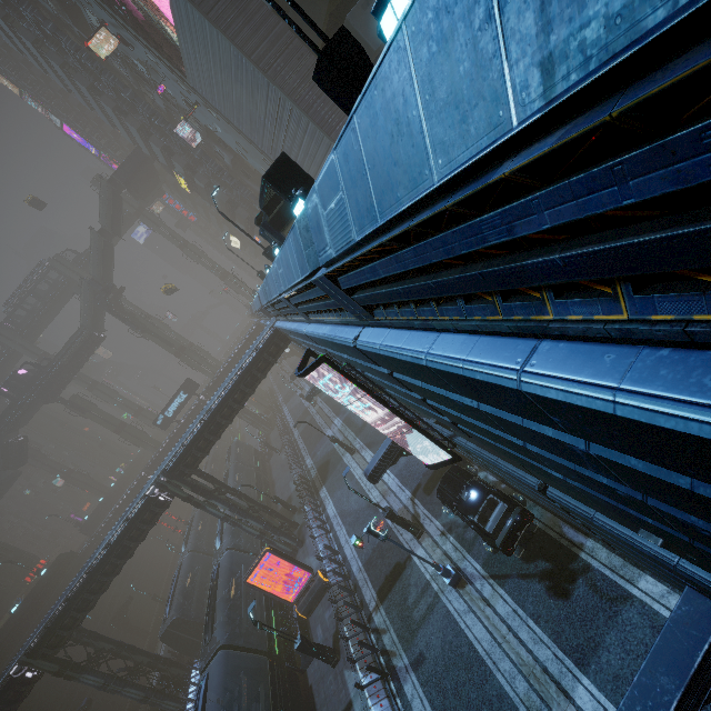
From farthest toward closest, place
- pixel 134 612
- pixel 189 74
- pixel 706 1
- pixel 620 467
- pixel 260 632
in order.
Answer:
pixel 134 612, pixel 189 74, pixel 260 632, pixel 620 467, pixel 706 1

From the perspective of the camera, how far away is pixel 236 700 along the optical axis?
1744cm

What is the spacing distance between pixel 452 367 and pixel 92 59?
167 feet

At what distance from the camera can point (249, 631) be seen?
2234cm

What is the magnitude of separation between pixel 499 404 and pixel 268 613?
25.2 meters

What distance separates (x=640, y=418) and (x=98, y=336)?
209ft

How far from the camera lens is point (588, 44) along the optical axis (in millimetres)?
1170

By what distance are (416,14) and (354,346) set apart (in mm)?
5342

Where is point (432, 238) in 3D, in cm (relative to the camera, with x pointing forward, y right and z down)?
(267, 58, -88)

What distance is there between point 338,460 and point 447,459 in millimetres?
19890

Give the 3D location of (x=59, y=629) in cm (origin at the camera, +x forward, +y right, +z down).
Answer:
(2277, -1896, 1754)

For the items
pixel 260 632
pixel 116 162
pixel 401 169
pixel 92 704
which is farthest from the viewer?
pixel 116 162

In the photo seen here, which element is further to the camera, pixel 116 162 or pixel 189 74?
pixel 116 162

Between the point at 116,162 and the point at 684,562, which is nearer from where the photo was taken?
the point at 684,562

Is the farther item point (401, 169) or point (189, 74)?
point (189, 74)

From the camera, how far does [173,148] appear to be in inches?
1650

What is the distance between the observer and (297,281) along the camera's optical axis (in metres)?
7.78

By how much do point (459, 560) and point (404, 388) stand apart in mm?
12666

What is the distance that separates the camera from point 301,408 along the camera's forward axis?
51156 millimetres

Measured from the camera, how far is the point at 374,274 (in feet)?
13.3

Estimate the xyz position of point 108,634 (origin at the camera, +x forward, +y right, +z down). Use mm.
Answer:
(40844, -28399, 32101)

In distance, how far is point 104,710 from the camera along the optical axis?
34562 millimetres

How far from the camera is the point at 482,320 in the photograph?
3289 millimetres
